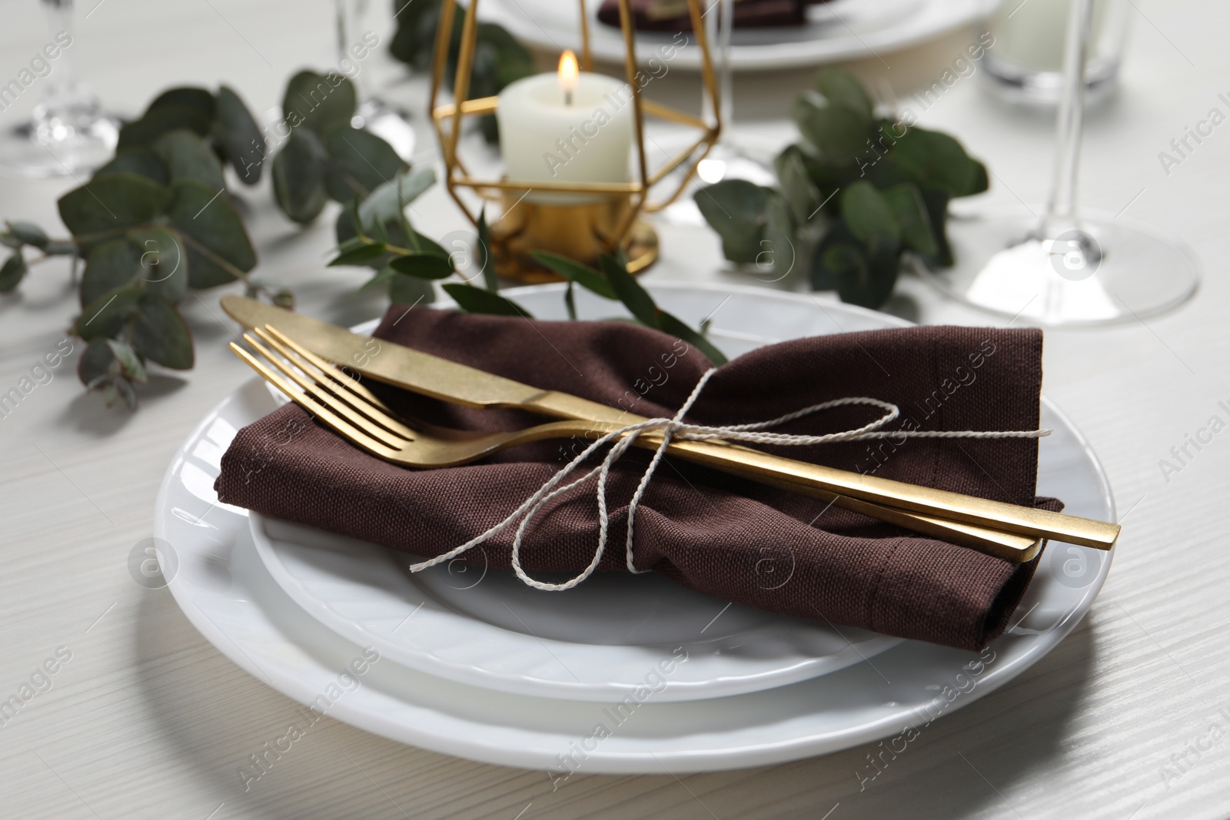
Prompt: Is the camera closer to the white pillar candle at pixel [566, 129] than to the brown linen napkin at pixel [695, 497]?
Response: No

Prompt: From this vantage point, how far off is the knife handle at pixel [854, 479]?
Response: It's about 43.5cm away.

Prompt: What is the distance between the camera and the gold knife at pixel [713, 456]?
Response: About 44.6cm from the camera.

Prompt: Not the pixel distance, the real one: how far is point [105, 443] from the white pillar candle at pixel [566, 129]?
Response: I'd say 18.8cm.

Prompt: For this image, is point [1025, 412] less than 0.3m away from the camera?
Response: No

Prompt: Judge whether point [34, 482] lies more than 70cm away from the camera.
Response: No

